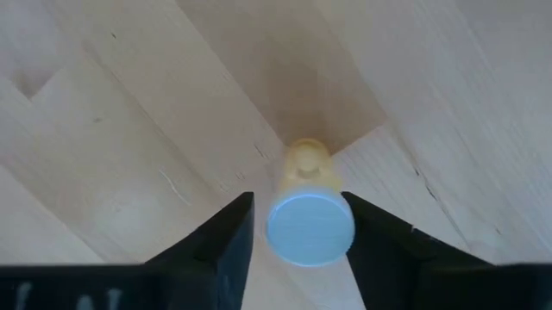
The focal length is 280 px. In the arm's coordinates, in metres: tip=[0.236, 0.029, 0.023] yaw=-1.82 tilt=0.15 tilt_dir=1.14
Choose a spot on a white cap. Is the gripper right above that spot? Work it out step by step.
White cap: pixel (311, 220)
Going straight down, the gripper lands at: (300, 201)
Offset right in the image ≈ 0.005 m
Offset up in the image ≈ 0.009 m, after correcting for the viewing angle (in raw pixels, the point is below the landing spot)
Image right, in the arm's axes = (cos(yaw), sin(yaw)) = (cos(-1.82), sin(-1.82)) = (-0.247, -0.969)
Image up, in the arm's axes = (-sin(yaw), cos(yaw)) = (0.969, -0.247)
Move = offset right · image right + offset up · image up = 0.005 · (-0.247, -0.969) + 0.009 · (0.969, -0.247) = (0.007, -0.007) m
Target = tip + move = (0.236, 0.029) + (0.007, -0.007) = (0.243, 0.022) m
Length of the move = √(0.007² + (-0.007)²) = 0.010 m
Lined up (within 0.02 m)? 0.010 < 0.02, so yes
